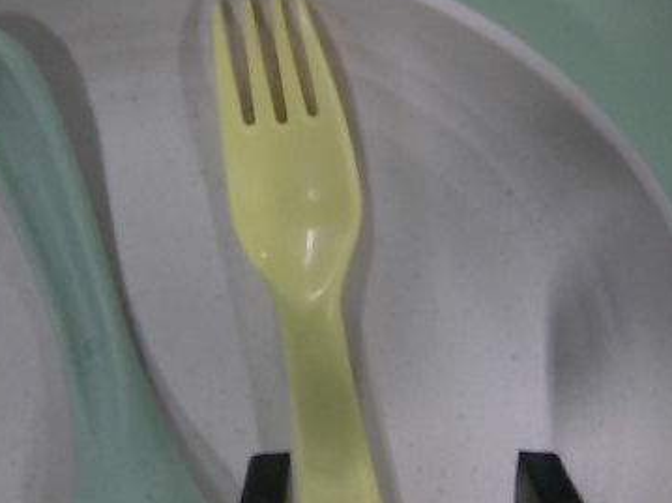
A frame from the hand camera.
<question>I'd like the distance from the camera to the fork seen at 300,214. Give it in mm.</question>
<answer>About 165 mm.</answer>
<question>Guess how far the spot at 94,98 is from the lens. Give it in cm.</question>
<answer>About 16.4 cm.</answer>
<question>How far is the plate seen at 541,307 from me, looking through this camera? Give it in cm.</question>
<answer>Roughly 17.7 cm from the viewpoint.</answer>
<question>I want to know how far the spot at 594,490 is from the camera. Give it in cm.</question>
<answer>Somewhere near 18.3 cm.</answer>
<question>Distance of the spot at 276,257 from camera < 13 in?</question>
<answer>yes</answer>
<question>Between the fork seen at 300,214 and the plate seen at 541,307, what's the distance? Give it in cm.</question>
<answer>approx 5.3 cm</answer>
